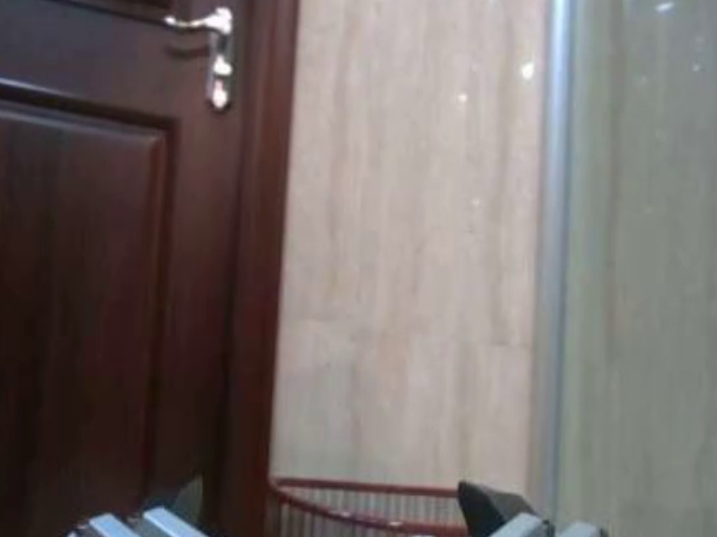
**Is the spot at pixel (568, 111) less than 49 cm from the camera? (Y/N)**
N.

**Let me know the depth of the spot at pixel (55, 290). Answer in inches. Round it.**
33 in.

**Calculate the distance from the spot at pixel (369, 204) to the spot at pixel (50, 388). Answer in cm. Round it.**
57 cm.

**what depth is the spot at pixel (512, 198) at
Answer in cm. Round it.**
102 cm.

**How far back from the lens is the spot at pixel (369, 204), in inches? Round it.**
37 in.

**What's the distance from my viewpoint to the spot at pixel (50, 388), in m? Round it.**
0.83 m.

